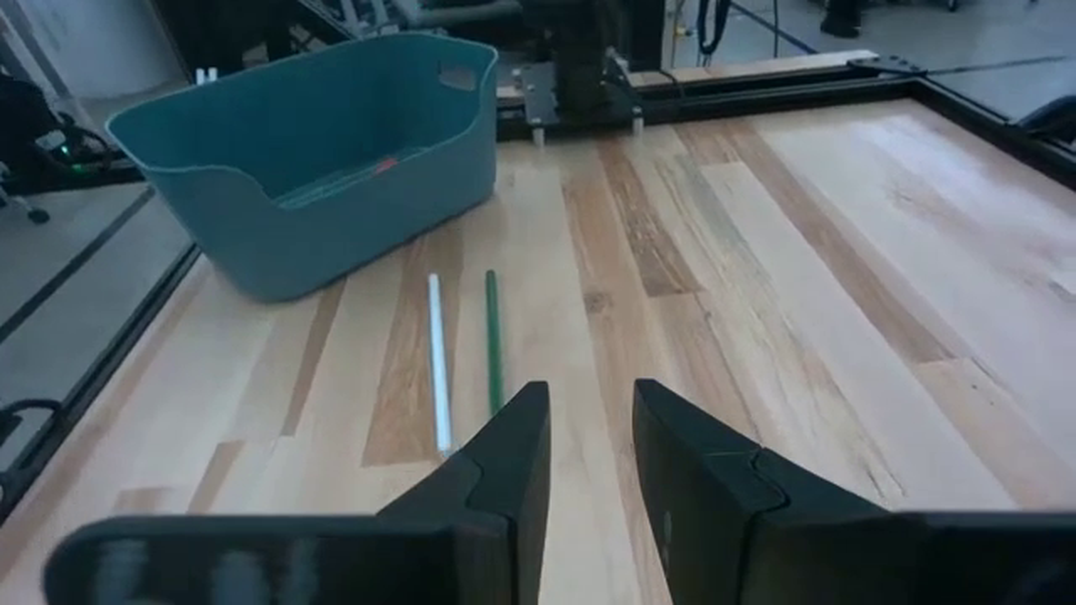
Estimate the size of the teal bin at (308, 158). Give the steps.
True span ≈ 24.3 cm
Edge pixels: (174, 213), (494, 115)
Apparent span = √((494 - 174)² + (213 - 115)²) = 335 px
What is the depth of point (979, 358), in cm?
31.4
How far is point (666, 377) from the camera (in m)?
0.323
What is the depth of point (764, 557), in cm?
5.6
